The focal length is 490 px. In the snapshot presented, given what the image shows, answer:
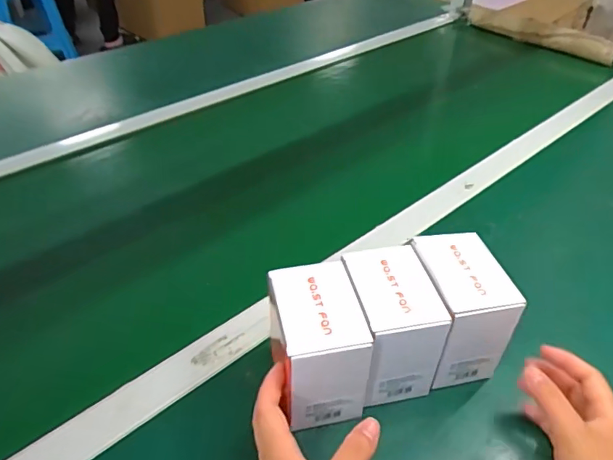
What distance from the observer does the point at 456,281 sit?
39.3cm

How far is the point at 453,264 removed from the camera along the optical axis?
407 millimetres

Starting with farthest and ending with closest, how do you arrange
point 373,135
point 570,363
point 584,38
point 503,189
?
1. point 373,135
2. point 584,38
3. point 503,189
4. point 570,363

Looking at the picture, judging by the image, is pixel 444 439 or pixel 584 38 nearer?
pixel 444 439

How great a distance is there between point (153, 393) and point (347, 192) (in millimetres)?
864

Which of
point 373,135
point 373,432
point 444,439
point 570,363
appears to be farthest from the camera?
point 373,135

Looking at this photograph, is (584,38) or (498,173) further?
(584,38)

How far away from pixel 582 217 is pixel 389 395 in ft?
1.23

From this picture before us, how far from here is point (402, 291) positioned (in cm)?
38.4

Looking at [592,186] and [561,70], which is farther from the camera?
[561,70]

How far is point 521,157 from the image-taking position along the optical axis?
72.0 cm

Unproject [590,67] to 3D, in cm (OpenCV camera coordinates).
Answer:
(59.6, -34.2, 103.3)

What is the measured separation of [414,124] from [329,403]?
102.1cm

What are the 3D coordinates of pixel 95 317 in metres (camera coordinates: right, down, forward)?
(-0.318, 0.132, 0.741)

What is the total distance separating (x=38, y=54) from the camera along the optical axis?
1146 millimetres

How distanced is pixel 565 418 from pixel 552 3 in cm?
193.6

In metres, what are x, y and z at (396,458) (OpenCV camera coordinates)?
(0.074, 0.187, 0.402)

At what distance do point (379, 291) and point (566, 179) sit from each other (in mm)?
436

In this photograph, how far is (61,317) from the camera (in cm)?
67.4

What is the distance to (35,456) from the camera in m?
0.39

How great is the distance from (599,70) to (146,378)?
106.6 centimetres

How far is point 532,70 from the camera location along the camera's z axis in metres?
1.11

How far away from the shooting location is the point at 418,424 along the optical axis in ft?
1.38
